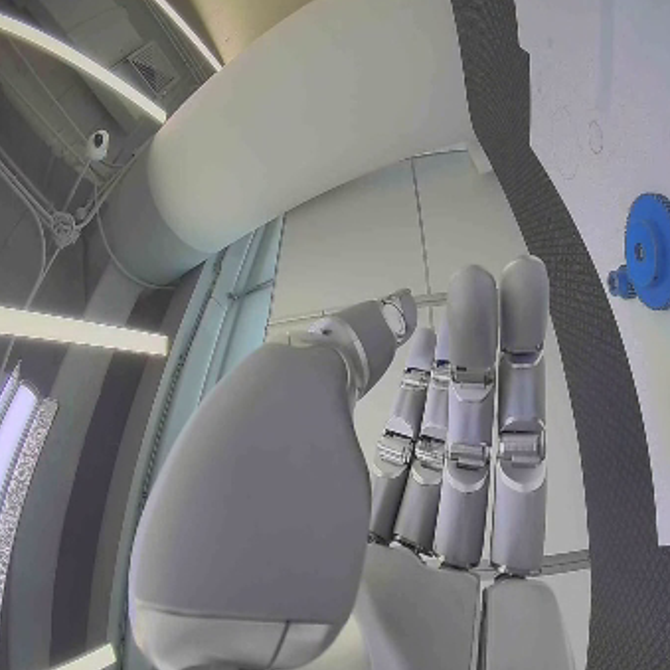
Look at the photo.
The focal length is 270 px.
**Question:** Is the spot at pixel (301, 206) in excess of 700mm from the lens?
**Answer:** yes

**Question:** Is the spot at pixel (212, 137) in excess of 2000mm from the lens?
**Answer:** no

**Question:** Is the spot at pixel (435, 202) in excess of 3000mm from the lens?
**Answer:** no

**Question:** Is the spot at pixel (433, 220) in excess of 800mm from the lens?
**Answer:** yes

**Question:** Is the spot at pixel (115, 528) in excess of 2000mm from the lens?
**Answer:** no

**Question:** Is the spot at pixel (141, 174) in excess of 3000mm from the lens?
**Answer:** no

